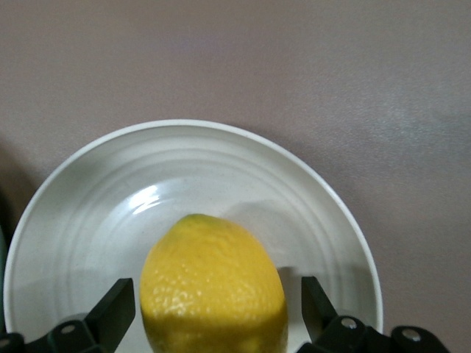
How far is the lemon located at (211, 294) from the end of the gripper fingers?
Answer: 64 mm
